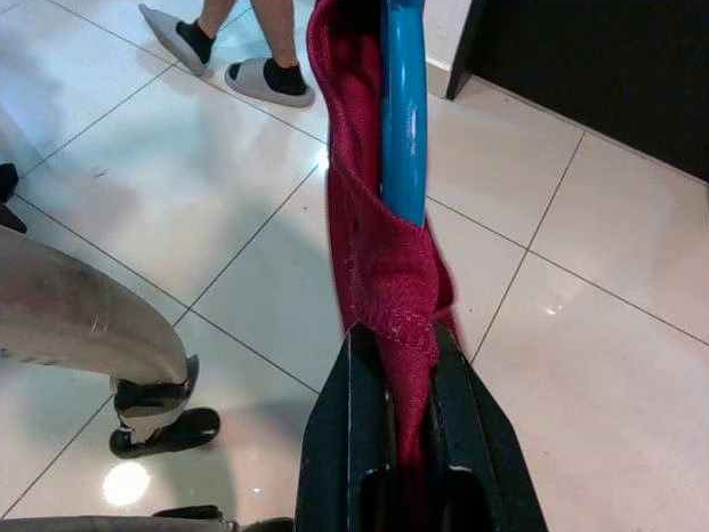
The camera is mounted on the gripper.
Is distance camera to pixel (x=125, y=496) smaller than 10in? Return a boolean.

False

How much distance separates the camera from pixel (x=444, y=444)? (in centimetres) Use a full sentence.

Pixel (x=444, y=444) appears at a camera distance of 6.7cm.

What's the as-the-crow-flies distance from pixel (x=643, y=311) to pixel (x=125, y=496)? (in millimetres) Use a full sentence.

The direct distance between pixel (x=643, y=311) and pixel (x=125, y=496) works out to 1074mm.

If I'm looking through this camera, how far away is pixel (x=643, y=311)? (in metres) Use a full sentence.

Pixel (x=643, y=311) is at a depth of 0.996m.

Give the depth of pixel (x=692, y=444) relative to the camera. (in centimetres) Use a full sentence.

In camera coordinates, pixel (x=692, y=444) has a depth of 88.2cm.

